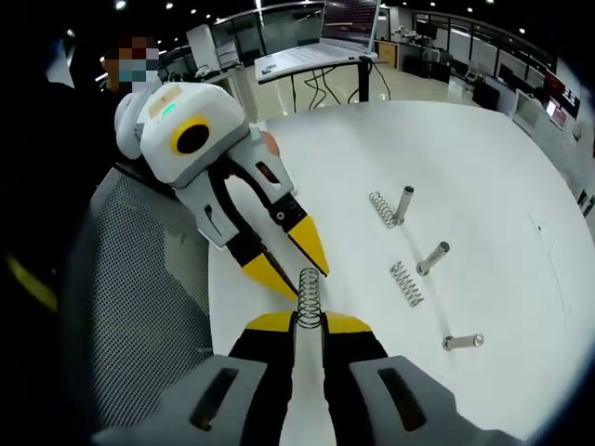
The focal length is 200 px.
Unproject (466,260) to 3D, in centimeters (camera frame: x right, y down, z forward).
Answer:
(20.4, 4.2, 18.5)

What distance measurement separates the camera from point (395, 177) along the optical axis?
10.76 inches

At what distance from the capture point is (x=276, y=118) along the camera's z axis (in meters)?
0.433

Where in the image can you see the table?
(482, 157)

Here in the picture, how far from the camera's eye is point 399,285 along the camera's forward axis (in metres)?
0.189

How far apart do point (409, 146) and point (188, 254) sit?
1.359 ft

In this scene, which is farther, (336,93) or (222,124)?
(336,93)

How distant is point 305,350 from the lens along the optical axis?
16.8 cm

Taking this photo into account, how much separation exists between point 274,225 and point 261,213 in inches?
1.22

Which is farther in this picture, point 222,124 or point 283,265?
point 283,265

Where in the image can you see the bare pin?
(462,341)

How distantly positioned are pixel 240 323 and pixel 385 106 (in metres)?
0.556

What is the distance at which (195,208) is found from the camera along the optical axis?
0.136m

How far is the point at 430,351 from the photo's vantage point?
0.466 ft

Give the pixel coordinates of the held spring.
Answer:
(310, 296)

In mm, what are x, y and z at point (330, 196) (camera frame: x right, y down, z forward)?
(36, -43, 269)

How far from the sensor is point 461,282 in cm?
17.3

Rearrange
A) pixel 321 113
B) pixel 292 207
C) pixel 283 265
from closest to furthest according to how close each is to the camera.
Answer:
pixel 292 207 → pixel 283 265 → pixel 321 113

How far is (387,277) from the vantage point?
0.197 m

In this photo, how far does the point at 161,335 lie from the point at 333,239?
0.776 feet
